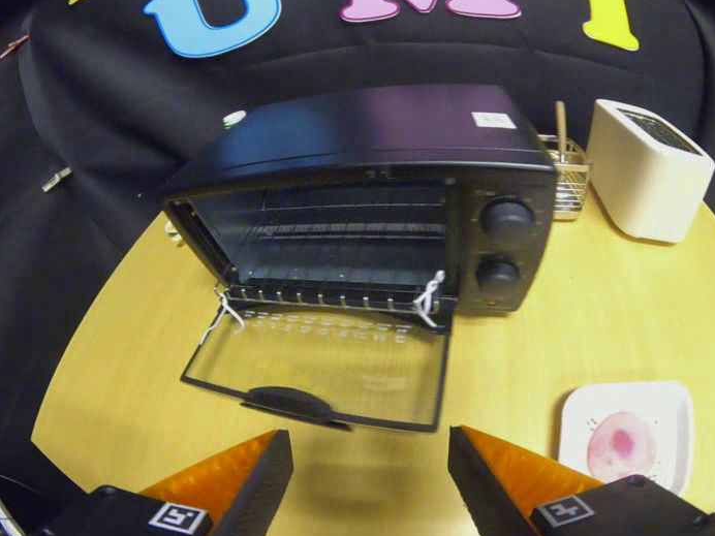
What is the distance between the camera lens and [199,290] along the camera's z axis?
17.54 inches

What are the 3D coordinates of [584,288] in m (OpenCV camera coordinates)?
(0.259, 0.021, 0.325)

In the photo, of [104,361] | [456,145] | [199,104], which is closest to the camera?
[456,145]

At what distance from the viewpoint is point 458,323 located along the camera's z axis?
0.337 meters

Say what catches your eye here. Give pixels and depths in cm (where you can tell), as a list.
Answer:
- white toaster [647, 177]: 28.1 cm
- white plate [667, 409]
- pink round slice [621, 445]: 19.0 cm
- toaster oven [363, 197]
- wooden table [631, 316]: 28.0 cm
- wire basket [571, 177]

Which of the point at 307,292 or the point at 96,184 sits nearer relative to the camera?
the point at 307,292

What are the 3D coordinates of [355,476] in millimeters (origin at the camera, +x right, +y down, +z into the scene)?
(-3, 203, 237)

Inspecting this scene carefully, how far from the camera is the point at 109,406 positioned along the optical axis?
13.34 inches

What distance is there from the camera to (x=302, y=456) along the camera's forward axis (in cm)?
25.8

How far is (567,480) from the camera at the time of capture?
0.072m

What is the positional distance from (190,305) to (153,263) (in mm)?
191

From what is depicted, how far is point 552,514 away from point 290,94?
2.718 feet

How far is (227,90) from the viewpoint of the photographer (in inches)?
25.62

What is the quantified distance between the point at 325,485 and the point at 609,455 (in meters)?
0.257

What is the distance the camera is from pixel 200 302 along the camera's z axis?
42.8 cm

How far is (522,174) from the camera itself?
0.185 m

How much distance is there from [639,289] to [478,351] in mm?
226

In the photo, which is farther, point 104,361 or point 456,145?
point 104,361
